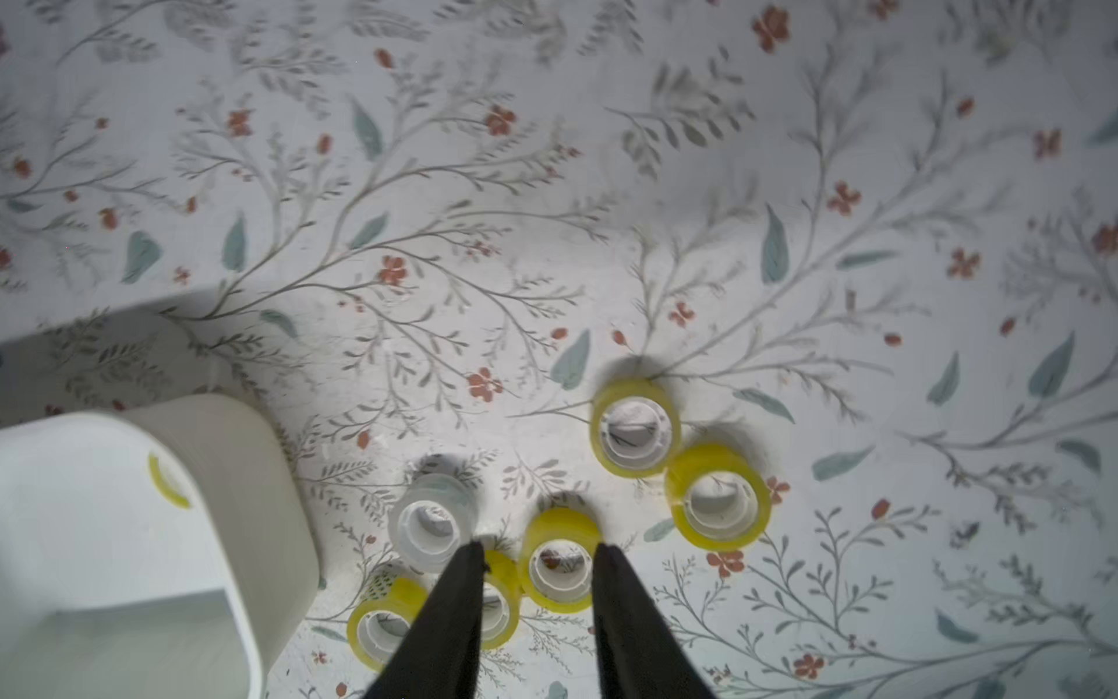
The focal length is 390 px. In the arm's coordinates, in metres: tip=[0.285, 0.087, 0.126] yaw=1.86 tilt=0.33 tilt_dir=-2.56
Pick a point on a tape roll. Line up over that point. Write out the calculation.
Tape roll: pixel (716, 491)
Spot straight below the gripper: (567, 405)
Offset right in the picture ≈ 0.083 m
Offset up in the picture ≈ -0.043 m
Picture right, in the arm's axes = (cos(yaw), sin(yaw)) = (cos(1.86), sin(1.86)) = (-0.285, 0.958)
Picture up, in the arm's axes = (-sin(yaw), cos(yaw)) = (-0.958, -0.285)
Move = offset right × picture right + offset up × picture up = 0.083 × (-0.285, 0.958) + (-0.043) × (-0.958, -0.285) = (0.018, 0.092) m
New position = tip + move = (0.285, 0.087) + (0.018, 0.092) = (0.303, 0.179) m
Length of the move = √(0.018² + 0.092²) = 0.094 m
Lined up to begin with (within 0.02 m)? 0.094 ≥ 0.02, so no
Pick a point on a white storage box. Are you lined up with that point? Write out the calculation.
White storage box: pixel (157, 598)
Spot straight below the gripper: (567, 405)
Offset right in the picture ≈ -0.274 m
Offset up in the picture ≈ -0.135 m
Picture right, in the arm's axes = (cos(yaw), sin(yaw)) = (cos(1.86), sin(1.86)) = (-0.285, 0.958)
Picture up, in the arm's axes = (-sin(yaw), cos(yaw)) = (-0.958, -0.285)
Move = offset right × picture right + offset up × picture up = -0.274 × (-0.285, 0.958) + (-0.135) × (-0.958, -0.285) = (0.207, -0.224) m
New position = tip + move = (0.285, 0.087) + (0.207, -0.224) = (0.492, -0.137) m
Length of the move = √(0.207² + (-0.224)²) = 0.305 m
Lined up (within 0.02 m)? 0.305 ≥ 0.02, so no
